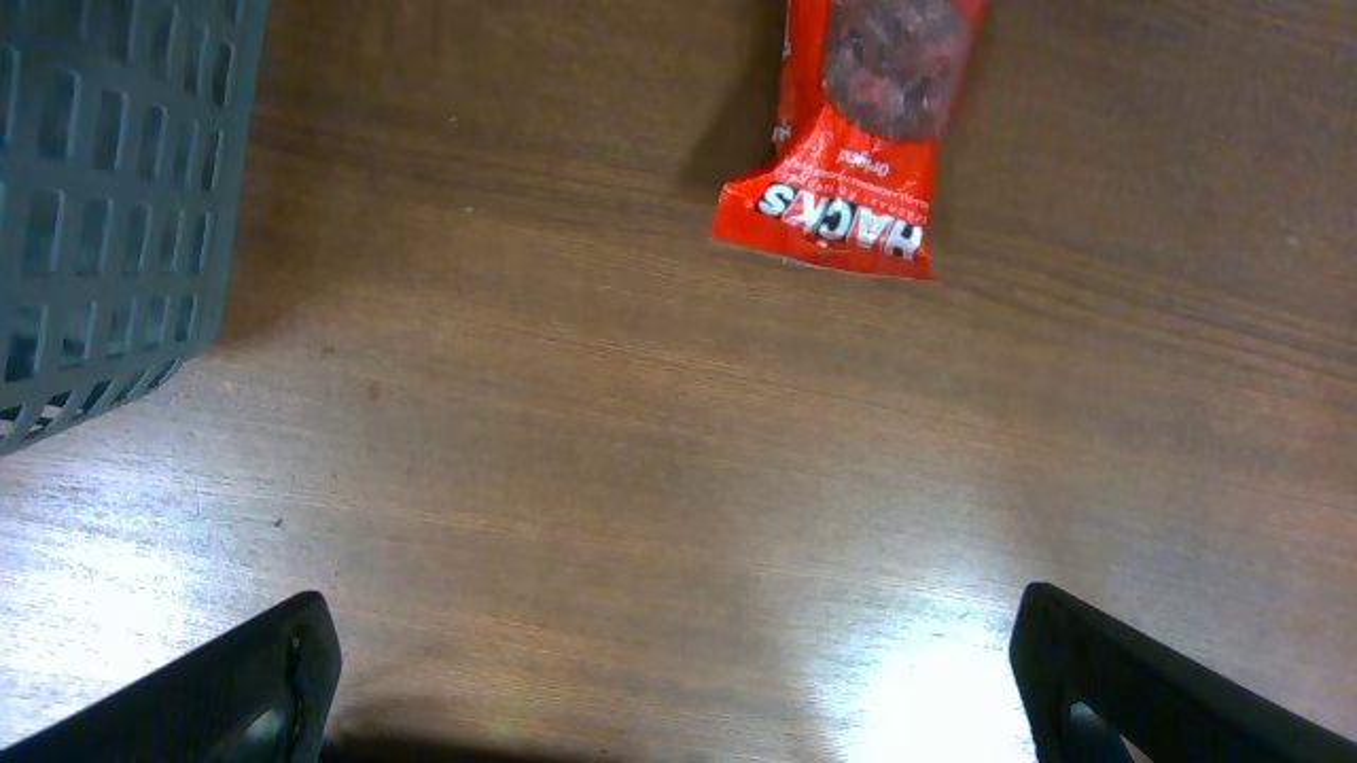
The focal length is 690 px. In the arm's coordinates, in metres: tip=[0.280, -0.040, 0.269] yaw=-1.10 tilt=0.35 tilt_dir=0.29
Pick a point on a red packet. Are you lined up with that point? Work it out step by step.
Red packet: pixel (827, 210)
Where the gripper would land: (645, 385)
Offset right in the picture ~ 0.091 m
Offset up in the picture ~ 0.092 m
Picture right, in the arm's axes = (cos(yaw), sin(yaw)) = (cos(-1.10), sin(-1.10)) = (0.454, -0.891)
Picture up, in the arm's axes = (-sin(yaw), cos(yaw)) = (0.891, 0.454)
Move = offset right * picture right + offset up * picture up = 0.091 * (0.454, -0.891) + 0.092 * (0.891, 0.454) = (0.123, -0.039) m
Goal = tip + move = (0.280, -0.040) + (0.123, -0.039) = (0.403, -0.079) m
Length of the move = sqrt(0.123**2 + (-0.039)**2) = 0.129 m
Lined up (within 0.02 m)? 0.129 >= 0.02, so no
